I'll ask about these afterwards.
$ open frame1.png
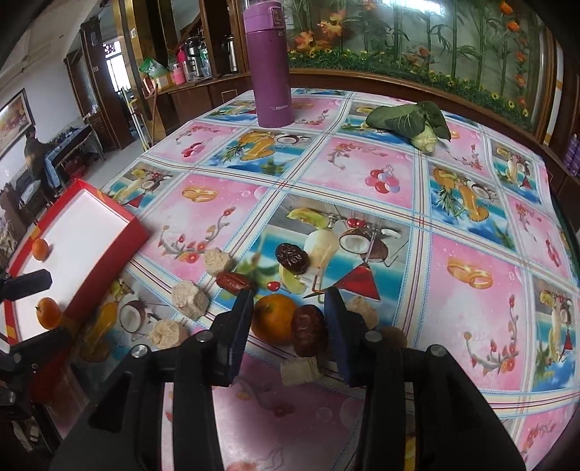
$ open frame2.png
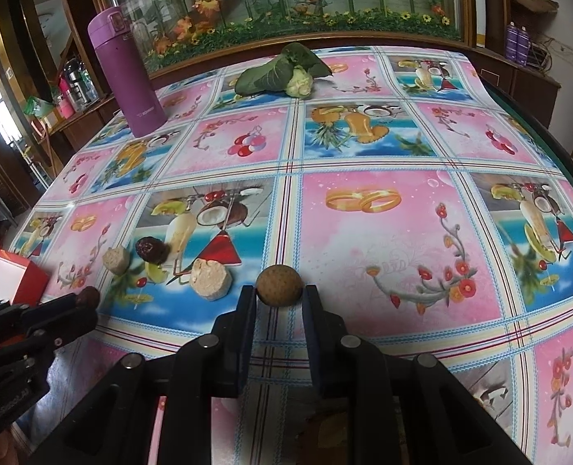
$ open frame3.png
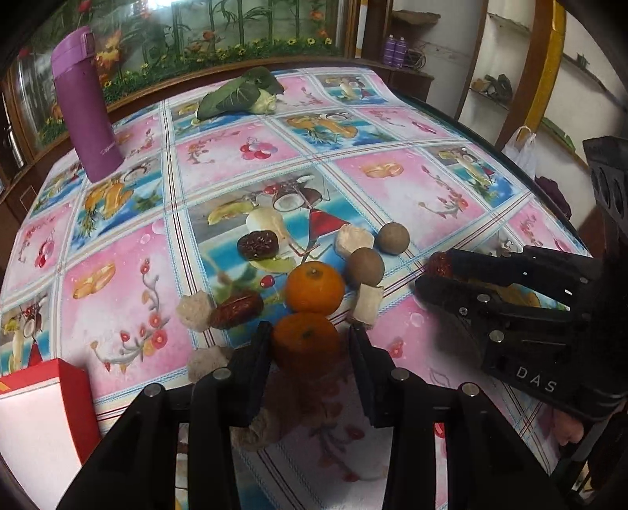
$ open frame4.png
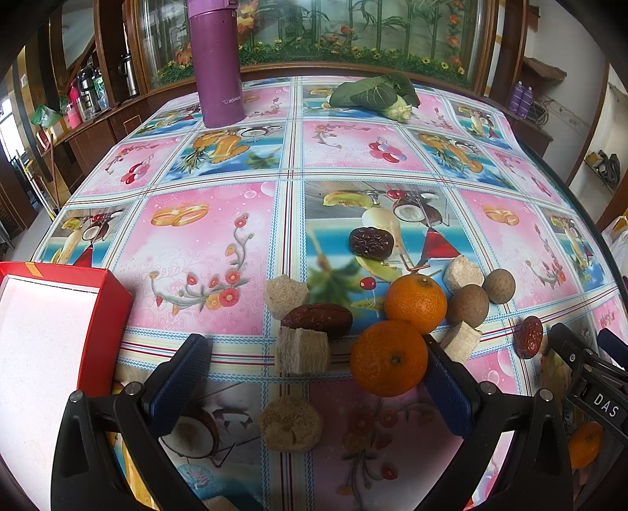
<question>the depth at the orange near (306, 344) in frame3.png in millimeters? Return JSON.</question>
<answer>{"estimate_mm": 102}</answer>
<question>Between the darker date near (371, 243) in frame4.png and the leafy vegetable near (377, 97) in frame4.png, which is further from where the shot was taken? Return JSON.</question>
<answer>{"estimate": "leafy vegetable"}</answer>
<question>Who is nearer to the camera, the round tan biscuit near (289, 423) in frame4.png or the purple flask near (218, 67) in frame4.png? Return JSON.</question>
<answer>{"estimate": "round tan biscuit"}</answer>
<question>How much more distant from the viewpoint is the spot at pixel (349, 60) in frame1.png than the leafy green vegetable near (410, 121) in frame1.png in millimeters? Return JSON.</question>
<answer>{"estimate_mm": 612}</answer>
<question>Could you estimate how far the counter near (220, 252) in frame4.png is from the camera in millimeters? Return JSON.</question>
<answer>{"estimate_mm": 149}</answer>
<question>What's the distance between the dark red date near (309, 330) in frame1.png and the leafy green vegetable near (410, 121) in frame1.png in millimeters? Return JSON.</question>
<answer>{"estimate_mm": 322}</answer>
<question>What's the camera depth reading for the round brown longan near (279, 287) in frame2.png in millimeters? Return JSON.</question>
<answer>{"estimate_mm": 117}</answer>
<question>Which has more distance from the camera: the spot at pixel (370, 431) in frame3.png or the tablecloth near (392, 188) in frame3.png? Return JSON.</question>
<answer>{"estimate": "tablecloth near (392, 188) in frame3.png"}</answer>
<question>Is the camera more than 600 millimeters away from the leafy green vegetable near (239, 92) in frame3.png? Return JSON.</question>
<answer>{"estimate": false}</answer>
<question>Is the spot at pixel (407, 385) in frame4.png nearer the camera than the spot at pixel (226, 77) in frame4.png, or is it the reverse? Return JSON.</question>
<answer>{"estimate": "spot at pixel (407, 385) in frame4.png"}</answer>
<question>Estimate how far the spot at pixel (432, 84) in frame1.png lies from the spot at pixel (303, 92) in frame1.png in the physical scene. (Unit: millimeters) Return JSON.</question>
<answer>{"estimate_mm": 870}</answer>
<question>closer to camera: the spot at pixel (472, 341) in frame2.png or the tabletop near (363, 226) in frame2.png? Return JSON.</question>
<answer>{"estimate": "spot at pixel (472, 341) in frame2.png"}</answer>
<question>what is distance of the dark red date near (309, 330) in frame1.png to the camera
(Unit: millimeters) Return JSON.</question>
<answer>{"estimate_mm": 108}</answer>
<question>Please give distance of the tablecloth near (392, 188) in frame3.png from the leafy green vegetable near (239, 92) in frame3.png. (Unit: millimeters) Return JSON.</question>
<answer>{"estimate_mm": 268}</answer>
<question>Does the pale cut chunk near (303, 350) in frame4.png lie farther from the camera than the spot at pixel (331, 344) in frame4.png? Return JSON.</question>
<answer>{"estimate": false}</answer>
